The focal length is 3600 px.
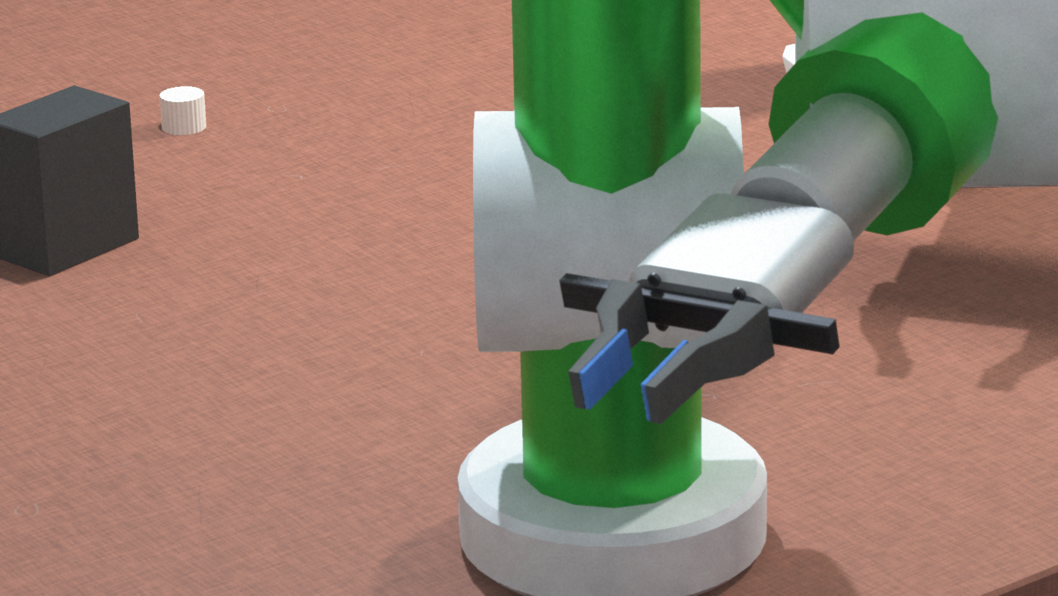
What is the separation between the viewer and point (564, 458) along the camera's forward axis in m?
1.500

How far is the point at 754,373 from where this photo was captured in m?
1.704

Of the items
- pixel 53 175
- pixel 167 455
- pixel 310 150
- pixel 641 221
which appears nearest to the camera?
pixel 641 221

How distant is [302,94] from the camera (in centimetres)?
206.4

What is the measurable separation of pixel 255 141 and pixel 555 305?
574mm

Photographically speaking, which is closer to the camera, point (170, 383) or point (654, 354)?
point (654, 354)

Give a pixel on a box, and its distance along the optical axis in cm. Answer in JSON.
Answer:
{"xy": [66, 180], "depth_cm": 182.1}

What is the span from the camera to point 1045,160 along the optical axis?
53.16 inches

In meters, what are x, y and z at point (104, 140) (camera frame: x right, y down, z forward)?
(-0.216, -0.080, 1.835)

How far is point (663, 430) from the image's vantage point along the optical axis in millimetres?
1495

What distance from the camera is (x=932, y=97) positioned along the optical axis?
130.5cm

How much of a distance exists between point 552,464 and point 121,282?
39.0 cm

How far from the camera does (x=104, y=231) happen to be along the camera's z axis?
6.074 feet

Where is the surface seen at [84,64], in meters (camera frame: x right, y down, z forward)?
(-0.262, -0.137, 2.119)

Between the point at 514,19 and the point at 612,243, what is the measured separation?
0.098 meters

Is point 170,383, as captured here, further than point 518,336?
Yes

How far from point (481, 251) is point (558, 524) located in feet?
0.408

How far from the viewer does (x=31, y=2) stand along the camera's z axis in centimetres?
222.5
